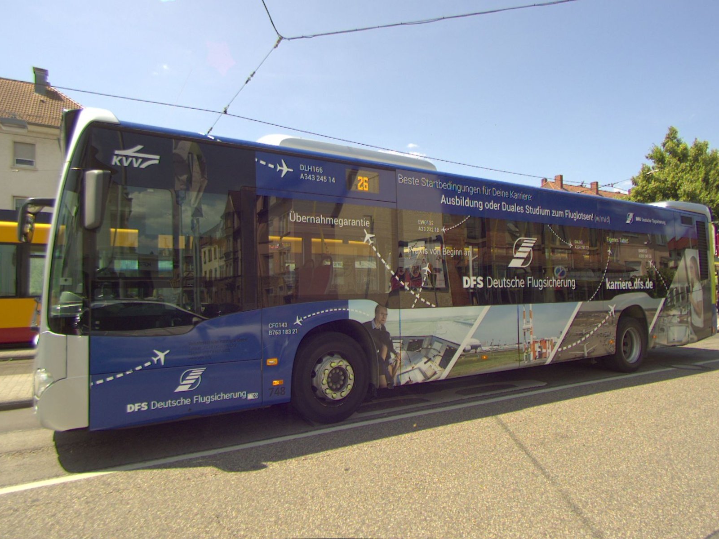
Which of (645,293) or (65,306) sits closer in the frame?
(65,306)

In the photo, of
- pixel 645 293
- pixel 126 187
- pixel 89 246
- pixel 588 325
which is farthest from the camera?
pixel 645 293

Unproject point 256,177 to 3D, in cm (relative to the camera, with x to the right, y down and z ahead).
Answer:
(-102, -88, 433)

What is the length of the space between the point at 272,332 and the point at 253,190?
136cm

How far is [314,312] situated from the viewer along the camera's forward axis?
15.1 feet

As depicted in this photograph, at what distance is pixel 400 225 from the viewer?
8.04 metres

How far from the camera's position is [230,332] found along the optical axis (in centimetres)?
412

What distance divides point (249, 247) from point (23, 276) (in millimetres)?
8719

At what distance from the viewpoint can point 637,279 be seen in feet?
27.7

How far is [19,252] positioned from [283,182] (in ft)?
29.6

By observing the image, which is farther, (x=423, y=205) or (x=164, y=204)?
(x=423, y=205)

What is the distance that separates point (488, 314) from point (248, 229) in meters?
3.49

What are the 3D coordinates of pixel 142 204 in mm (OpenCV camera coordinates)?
(-1937, -562, 3854)

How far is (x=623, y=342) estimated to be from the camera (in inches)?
323

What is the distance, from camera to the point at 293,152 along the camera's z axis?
461cm

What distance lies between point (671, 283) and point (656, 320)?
811mm

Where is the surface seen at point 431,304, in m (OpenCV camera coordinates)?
(0.88, 0.42, 5.51)

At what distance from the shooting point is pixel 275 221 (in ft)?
22.5

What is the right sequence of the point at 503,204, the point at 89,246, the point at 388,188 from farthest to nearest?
the point at 503,204
the point at 388,188
the point at 89,246

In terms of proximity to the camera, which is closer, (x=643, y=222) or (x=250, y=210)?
(x=250, y=210)

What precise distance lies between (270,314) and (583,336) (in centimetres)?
529

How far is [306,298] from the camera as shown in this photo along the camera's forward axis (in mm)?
4558

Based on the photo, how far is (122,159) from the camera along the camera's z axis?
3738 millimetres
